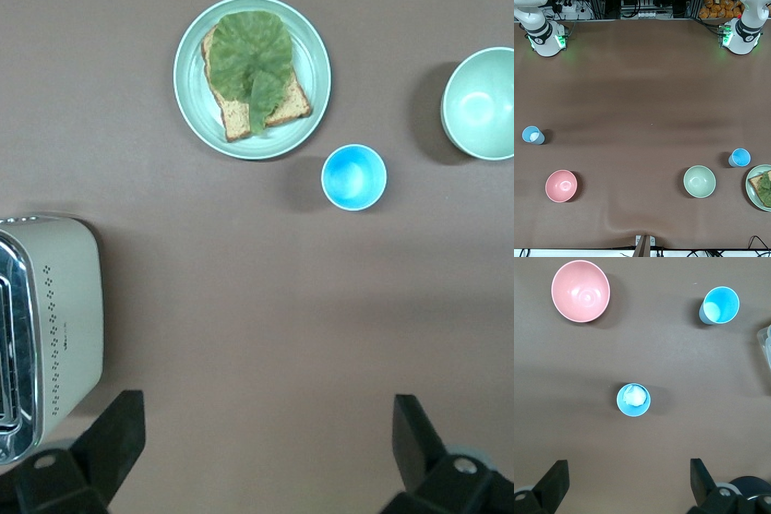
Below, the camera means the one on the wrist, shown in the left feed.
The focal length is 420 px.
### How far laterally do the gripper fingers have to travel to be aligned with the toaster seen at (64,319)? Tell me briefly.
Approximately 25.0 centimetres left.

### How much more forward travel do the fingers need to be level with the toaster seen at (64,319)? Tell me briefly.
Around 30.6 centimetres forward.

